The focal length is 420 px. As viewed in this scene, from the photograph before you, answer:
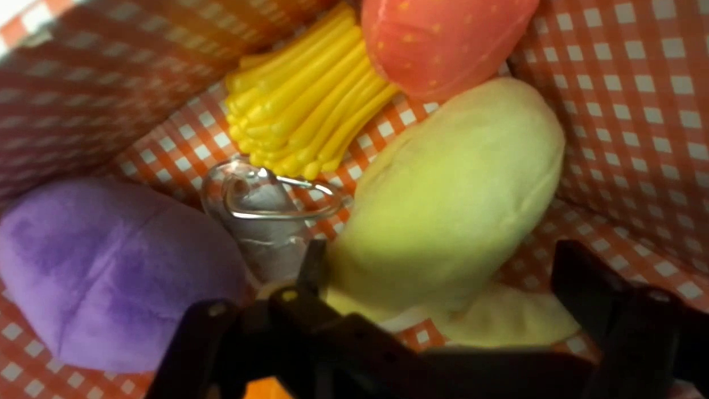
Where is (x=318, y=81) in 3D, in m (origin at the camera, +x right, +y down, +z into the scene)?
(-0.013, -0.042, 0.150)

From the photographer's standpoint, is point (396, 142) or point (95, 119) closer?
point (95, 119)

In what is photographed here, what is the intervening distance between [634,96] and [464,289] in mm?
81

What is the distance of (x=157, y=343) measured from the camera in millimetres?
141

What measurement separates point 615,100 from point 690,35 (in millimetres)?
34

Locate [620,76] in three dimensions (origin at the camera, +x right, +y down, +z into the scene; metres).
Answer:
(0.080, -0.037, 0.126)

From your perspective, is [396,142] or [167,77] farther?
[396,142]

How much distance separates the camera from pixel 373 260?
0.148 m

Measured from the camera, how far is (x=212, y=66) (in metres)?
0.145

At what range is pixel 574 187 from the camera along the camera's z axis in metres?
0.188

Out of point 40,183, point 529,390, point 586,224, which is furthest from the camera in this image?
point 586,224

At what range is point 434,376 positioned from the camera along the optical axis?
0.251 feet

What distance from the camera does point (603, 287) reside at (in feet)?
0.413

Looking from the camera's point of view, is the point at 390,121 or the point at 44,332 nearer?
the point at 44,332

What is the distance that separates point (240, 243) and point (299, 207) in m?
0.032

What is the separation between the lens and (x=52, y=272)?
13.2 centimetres

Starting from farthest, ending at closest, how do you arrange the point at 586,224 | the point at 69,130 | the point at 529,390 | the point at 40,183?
the point at 586,224 > the point at 40,183 > the point at 69,130 > the point at 529,390

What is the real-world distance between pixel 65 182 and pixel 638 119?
0.628 feet

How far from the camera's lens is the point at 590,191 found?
178 millimetres

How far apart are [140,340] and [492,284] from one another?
0.130 m

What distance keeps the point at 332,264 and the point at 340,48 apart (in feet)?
0.256

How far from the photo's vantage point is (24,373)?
6.34 inches

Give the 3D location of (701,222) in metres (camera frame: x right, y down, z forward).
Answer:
(0.111, 0.007, 0.134)
